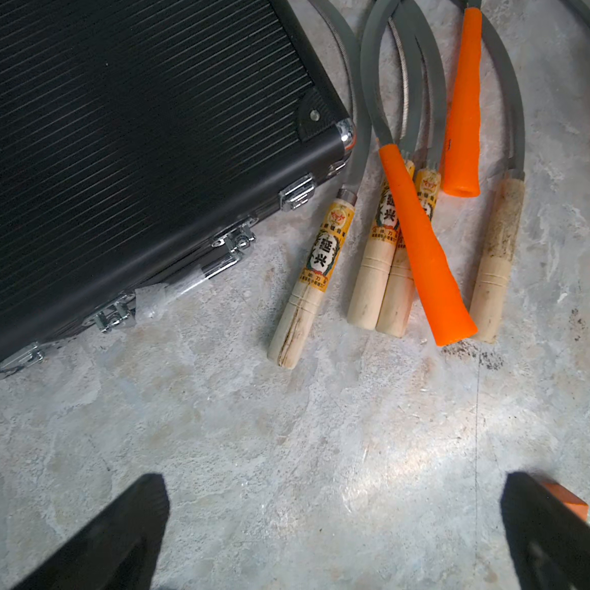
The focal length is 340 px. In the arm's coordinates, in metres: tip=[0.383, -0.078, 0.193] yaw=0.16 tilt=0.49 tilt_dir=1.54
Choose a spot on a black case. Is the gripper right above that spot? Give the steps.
Black case: pixel (83, 127)
Where the gripper would land: (310, 360)
Offset right in the image: about -0.135 m
Offset up in the image: about 0.142 m
Image right, in the arm's axes = (cos(yaw), sin(yaw)) = (cos(0.16), sin(0.16)) = (0.987, 0.159)
Image up, in the arm's axes = (-sin(yaw), cos(yaw)) = (-0.159, 0.987)
Move = offset right * image right + offset up * image up = -0.135 * (0.987, 0.159) + 0.142 * (-0.159, 0.987) = (-0.156, 0.119) m
Target = tip + move = (0.383, -0.078) + (-0.156, 0.119) = (0.227, 0.041) m
Distance to move = sqrt((-0.156)^2 + 0.119^2) = 0.196 m
Lined up (within 0.02 m)? 0.196 >= 0.02, so no
